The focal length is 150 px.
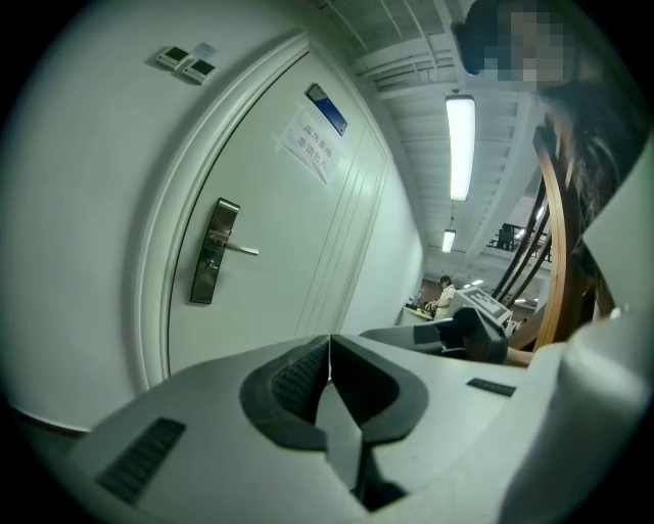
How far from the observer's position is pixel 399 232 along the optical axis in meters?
1.658

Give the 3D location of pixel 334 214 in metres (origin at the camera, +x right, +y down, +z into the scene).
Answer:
(0.032, -0.244, 0.772)

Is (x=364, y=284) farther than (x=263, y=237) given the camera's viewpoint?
Yes

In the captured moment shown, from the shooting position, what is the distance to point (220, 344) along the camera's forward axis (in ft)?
1.501

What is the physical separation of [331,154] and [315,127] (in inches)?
5.80

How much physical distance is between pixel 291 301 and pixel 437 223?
3234 mm

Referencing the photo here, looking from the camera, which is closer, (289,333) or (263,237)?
(263,237)

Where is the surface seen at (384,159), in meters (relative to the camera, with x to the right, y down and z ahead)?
(0.452, -0.823, 1.064)

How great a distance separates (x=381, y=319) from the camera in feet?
6.153

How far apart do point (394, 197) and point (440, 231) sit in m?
2.390

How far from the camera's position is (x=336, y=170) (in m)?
0.710

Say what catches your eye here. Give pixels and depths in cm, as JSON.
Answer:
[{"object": "paper sign", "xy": [310, 144], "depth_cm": 55.9}]

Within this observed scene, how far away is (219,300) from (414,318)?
123.26 inches

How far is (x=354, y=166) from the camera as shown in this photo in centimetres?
80.5

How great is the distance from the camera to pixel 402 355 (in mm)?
72

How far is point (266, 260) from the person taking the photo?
548 mm

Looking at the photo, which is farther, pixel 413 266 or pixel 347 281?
pixel 413 266

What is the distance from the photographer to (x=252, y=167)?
42.8 centimetres
